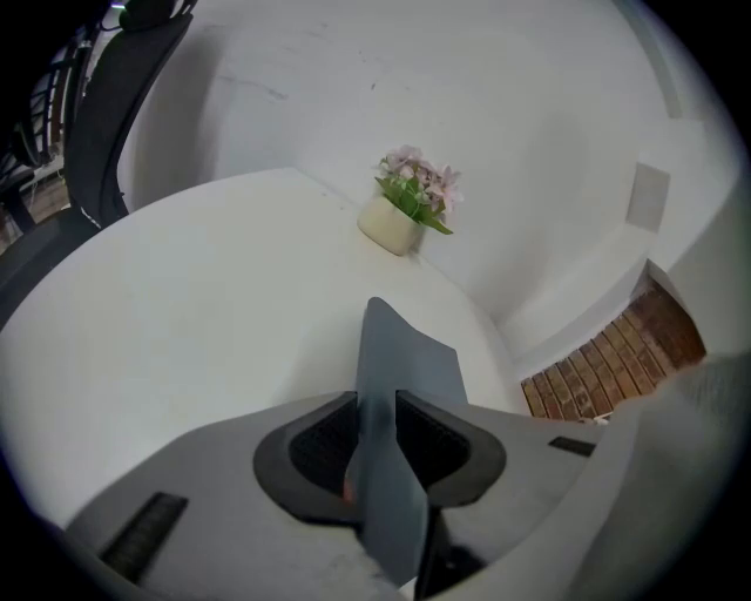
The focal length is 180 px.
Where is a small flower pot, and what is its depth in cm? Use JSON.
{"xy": [381, 222], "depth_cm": 31.8}
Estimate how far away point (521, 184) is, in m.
0.340
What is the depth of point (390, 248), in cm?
34.9
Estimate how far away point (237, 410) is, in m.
0.073
